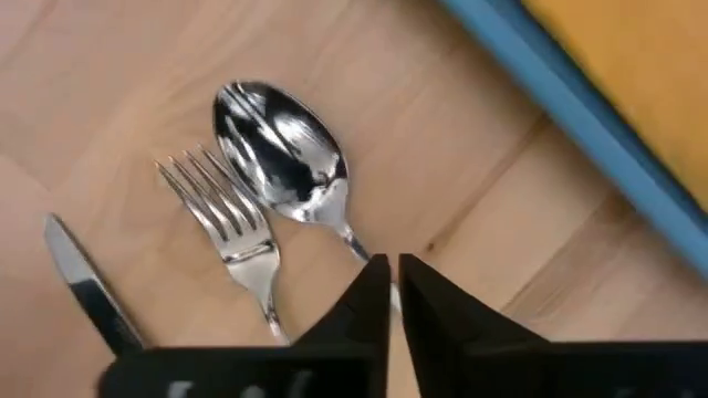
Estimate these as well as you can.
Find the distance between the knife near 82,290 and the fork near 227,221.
It's about 3.0 inches.

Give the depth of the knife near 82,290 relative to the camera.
6.5 inches.

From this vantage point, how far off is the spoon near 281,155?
About 5.9 inches.

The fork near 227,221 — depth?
6.5 inches, roughly.

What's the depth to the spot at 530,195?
It's about 6.7 inches away.

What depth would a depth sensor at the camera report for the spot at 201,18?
Approximately 6.1 inches.

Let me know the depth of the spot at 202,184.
Around 6.4 inches.

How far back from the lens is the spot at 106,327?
That's 6.6 inches.

